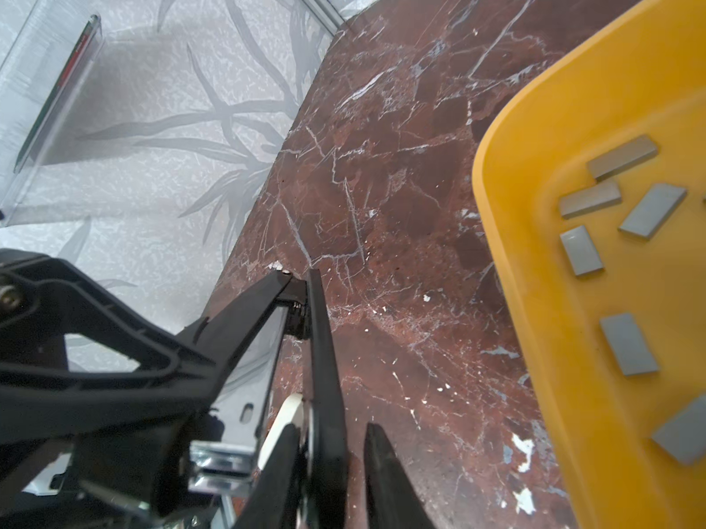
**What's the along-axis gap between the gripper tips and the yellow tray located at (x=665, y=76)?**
11.5 cm

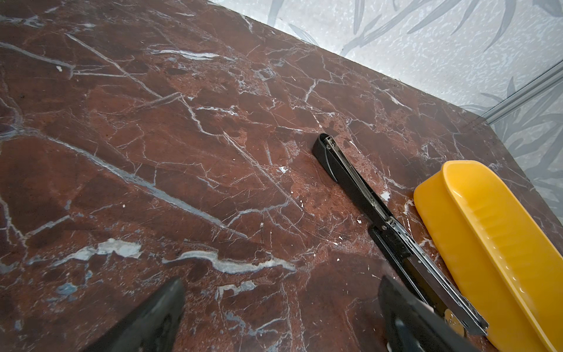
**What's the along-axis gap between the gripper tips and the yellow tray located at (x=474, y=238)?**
12.2 cm

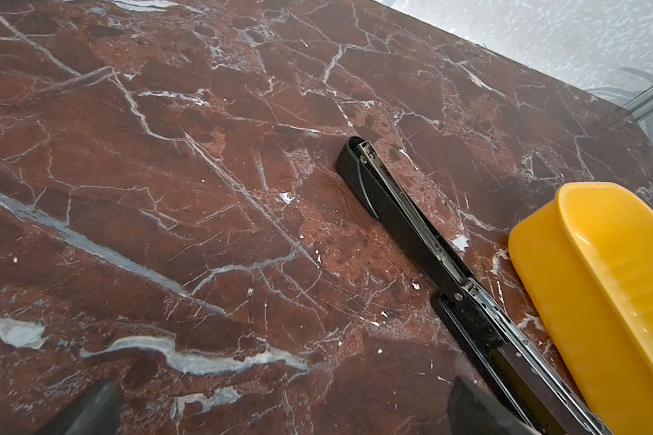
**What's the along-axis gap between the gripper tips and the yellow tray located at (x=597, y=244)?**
24.4 cm

